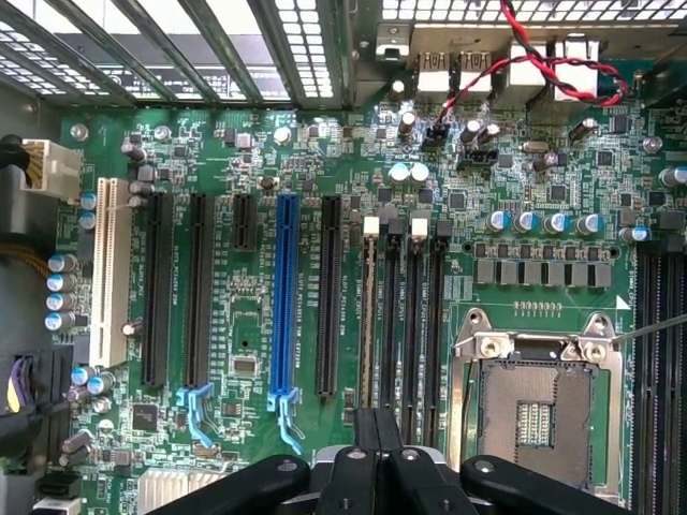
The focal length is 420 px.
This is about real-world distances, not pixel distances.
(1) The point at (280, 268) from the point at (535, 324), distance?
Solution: Approx. 120 millimetres.
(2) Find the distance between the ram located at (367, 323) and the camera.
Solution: Approx. 184 millimetres.
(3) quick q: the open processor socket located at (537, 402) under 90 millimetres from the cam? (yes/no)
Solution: No.
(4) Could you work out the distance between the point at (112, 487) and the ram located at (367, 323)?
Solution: Approx. 149 millimetres.
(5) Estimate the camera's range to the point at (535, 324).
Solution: Approx. 194 millimetres.
